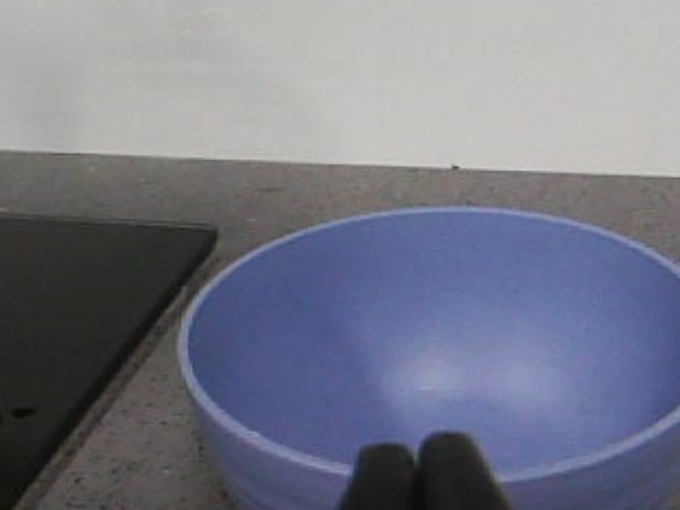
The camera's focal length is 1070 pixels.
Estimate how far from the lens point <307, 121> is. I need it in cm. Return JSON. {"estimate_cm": 59.8}
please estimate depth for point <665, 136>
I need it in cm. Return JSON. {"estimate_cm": 56.6}
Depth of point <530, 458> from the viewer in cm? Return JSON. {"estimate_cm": 33.5}
